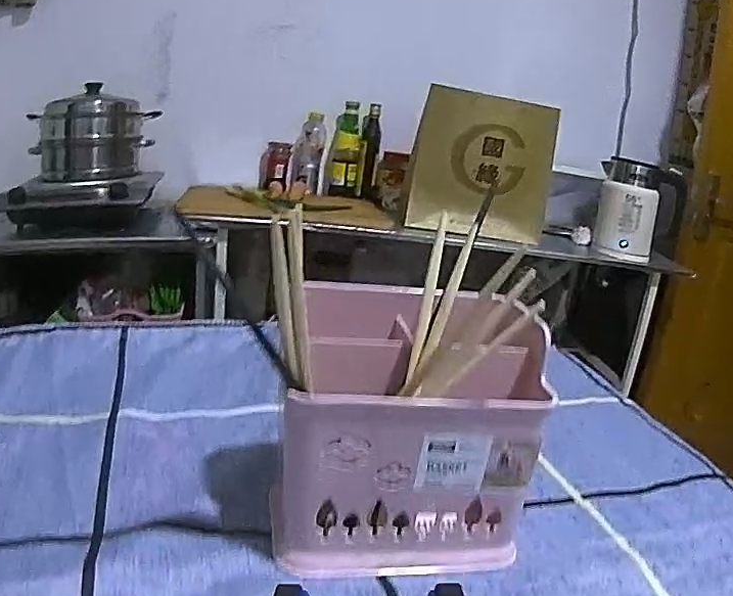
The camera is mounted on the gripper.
(1) Okay, pixel (123,386) versus pixel (582,268): which one's closer to the camera?
Solution: pixel (123,386)
(2) How far would I have to move to get from pixel (537,198) to pixel (654,220) in a straight line in m? Digits only.
Solution: 0.32
(3) Please identify which of the steamer pot and pixel (569,346) is nearest the camera.
Solution: steamer pot
(4) Depth estimate for the pink utensil holder near (413,483), please. [m] Digits only.
Solution: 0.32
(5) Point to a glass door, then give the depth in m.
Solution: No glass door visible.
(6) At which pixel can you see the gold box, and how far away, in m?
Solution: (485,171), 1.29m
